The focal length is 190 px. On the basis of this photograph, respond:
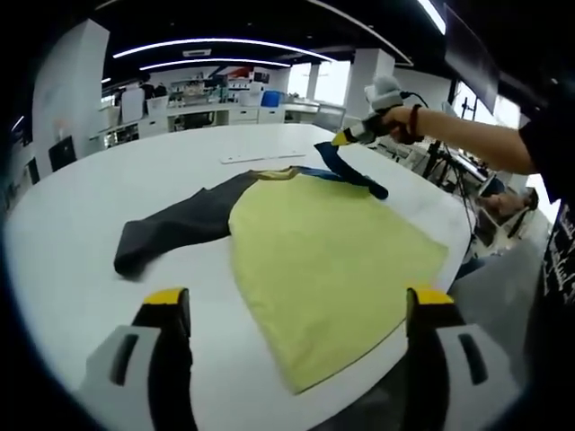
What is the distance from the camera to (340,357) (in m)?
0.150

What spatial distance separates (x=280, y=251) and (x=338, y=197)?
8.19 inches

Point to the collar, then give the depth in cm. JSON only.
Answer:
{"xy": [277, 176], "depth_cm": 46.4}

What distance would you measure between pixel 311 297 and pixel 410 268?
0.586 ft

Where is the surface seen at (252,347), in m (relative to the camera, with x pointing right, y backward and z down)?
(-0.044, -0.152, 0.138)

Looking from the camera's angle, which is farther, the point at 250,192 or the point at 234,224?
the point at 250,192

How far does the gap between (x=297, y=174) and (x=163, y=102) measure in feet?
7.559

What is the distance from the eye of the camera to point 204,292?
0.194m

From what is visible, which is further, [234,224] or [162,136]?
[162,136]

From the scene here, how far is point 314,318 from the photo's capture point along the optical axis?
189mm

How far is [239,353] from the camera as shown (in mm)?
143

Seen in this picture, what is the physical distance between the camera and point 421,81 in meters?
3.250

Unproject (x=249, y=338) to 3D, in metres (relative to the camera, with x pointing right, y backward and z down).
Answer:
(-0.048, -0.160, 0.132)

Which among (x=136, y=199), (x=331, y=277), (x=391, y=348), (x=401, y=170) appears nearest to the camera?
(x=391, y=348)

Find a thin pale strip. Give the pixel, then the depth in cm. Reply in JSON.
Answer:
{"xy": [260, 158], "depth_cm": 56.9}

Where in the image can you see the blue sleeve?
(349,170)

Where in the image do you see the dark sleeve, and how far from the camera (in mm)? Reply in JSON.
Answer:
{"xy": [171, 235], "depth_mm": 244}

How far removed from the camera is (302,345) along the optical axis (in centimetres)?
16.1

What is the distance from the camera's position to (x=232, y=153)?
1.939 ft

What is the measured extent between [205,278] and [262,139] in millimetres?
686

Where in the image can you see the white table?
(81, 207)

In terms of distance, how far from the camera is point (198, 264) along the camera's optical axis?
0.226 meters
